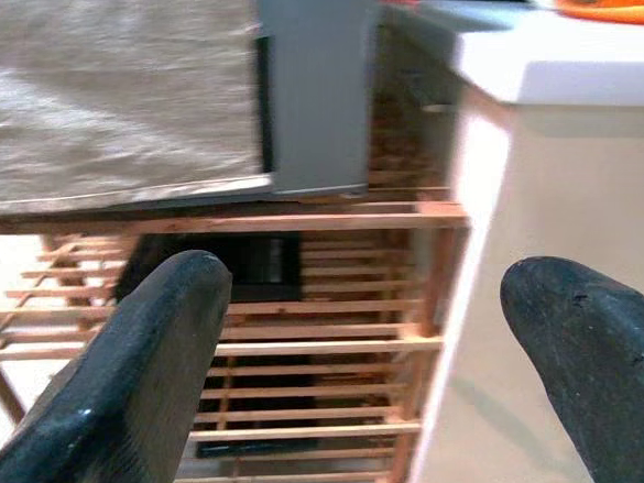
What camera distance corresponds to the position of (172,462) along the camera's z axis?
0.074 m

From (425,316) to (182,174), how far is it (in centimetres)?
34.3

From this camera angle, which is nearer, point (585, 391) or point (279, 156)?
point (585, 391)

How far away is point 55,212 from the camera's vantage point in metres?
0.417

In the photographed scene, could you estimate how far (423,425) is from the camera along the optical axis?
2.262 ft

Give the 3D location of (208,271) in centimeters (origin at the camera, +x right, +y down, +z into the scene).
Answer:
(-2.4, 0.6, 9.3)

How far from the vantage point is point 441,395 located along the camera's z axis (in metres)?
0.605

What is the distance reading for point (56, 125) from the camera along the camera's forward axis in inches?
14.66

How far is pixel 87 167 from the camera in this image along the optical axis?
1.289 feet

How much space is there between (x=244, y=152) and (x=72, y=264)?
1.807ft

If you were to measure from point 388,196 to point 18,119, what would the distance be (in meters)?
0.343

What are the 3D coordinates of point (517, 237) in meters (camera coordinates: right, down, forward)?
(0.190, -0.004, 0.424)

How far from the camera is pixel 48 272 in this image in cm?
74.8

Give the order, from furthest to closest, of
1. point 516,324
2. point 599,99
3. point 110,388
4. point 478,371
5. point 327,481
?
1. point 327,481
2. point 478,371
3. point 599,99
4. point 516,324
5. point 110,388

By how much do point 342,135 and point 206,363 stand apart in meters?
0.341

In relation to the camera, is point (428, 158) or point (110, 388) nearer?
point (110, 388)

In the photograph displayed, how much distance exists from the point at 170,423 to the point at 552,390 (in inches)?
2.82

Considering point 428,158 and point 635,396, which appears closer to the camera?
point 635,396

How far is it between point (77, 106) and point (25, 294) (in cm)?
43.5

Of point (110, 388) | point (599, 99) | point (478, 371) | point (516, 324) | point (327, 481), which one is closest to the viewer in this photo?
point (110, 388)

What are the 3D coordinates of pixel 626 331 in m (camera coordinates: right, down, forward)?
(0.046, 0.014, 0.065)

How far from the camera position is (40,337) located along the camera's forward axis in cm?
61.8

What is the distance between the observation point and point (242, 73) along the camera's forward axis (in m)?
0.367
